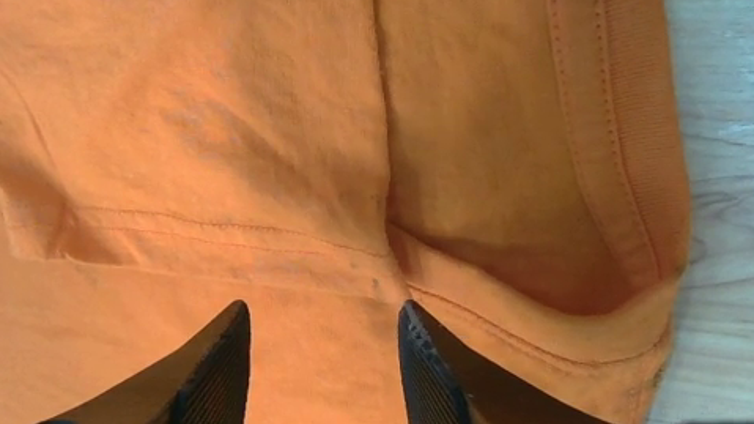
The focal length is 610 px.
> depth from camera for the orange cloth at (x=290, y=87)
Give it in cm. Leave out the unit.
16.5
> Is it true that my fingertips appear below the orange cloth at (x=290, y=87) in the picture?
yes
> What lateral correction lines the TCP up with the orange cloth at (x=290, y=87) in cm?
1.0 left
